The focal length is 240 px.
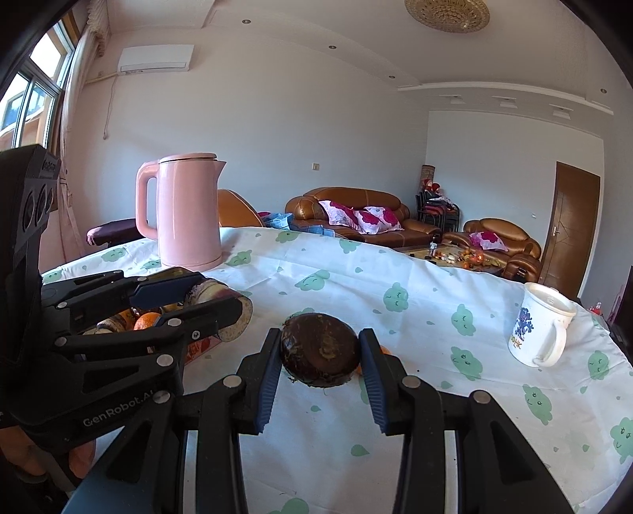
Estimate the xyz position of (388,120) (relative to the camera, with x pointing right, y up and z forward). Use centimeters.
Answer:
(111.7, 246.8, 327.2)

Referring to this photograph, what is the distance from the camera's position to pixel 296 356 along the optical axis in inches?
3.96

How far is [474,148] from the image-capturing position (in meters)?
3.227

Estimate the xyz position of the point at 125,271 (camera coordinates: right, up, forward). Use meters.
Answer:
(-0.410, 0.002, 0.393)

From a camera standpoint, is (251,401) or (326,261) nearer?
(251,401)

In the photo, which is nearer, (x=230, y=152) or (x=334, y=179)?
(x=230, y=152)

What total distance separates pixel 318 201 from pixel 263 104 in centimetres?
134.6

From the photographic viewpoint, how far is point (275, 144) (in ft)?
8.136

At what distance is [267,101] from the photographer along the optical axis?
2.219 m

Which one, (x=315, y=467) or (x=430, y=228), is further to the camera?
(x=430, y=228)

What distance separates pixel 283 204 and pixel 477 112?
385.7 cm

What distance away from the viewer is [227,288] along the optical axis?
0.155m

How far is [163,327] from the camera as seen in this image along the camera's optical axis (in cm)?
9.2

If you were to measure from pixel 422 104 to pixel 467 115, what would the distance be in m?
0.904

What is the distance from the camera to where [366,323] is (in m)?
0.320

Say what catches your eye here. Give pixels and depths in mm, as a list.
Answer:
- dark brown round fruit (319, 349): 103 mm

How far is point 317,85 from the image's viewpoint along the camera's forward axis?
2.451 metres

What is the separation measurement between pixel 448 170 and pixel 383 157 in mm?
1413
